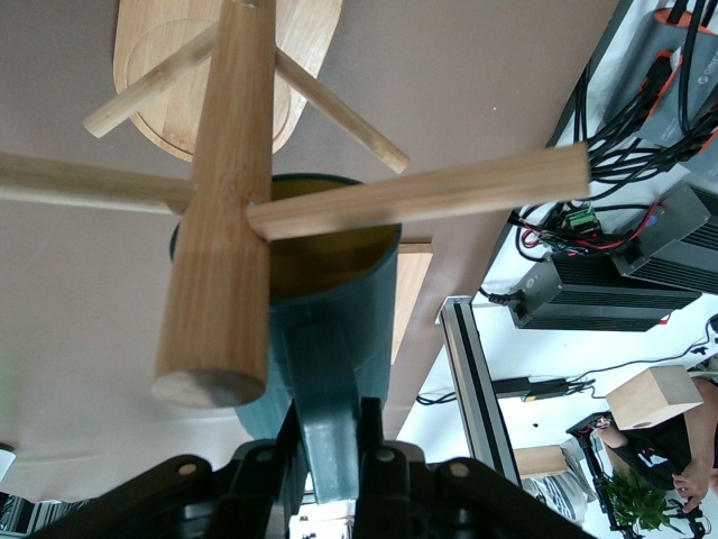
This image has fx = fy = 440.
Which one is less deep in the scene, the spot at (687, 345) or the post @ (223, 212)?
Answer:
The nearer one is the post @ (223, 212).
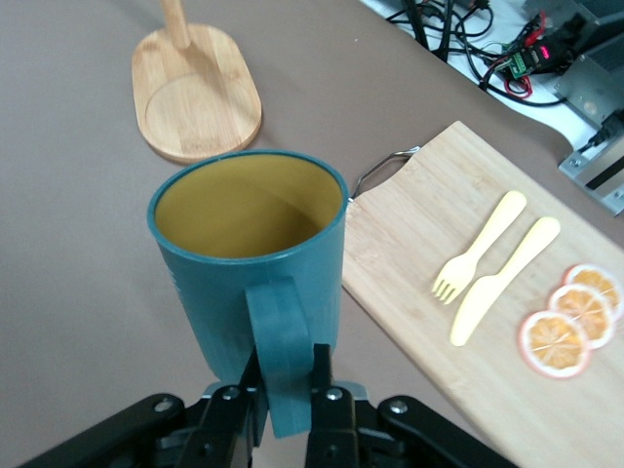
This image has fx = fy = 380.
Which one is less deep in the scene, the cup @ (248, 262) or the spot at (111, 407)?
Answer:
The nearer one is the cup @ (248, 262).
